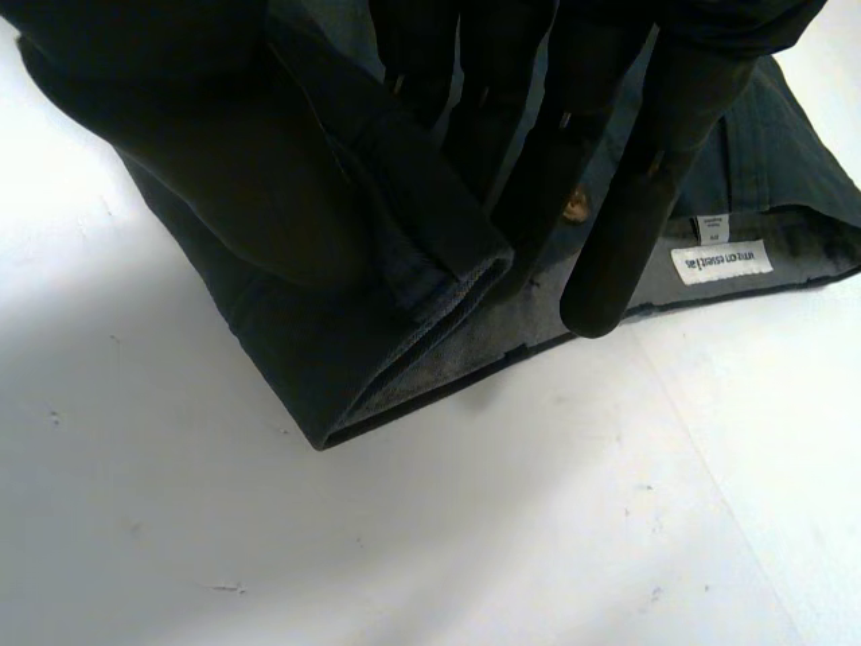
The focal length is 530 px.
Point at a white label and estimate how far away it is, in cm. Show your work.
Pixel: (697, 265)
Edge pixels: (720, 245), (724, 278)
Size in pixels = sqrt((724 - 720)^2 + (278 - 245)^2) = 33 px
True size: about 1.5 cm
Depth = focal length * true size / size in pixels = 530 * 1.5 / 33 = 24.1 cm
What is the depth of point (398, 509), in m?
0.16
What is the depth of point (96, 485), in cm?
13.9
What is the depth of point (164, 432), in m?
0.15
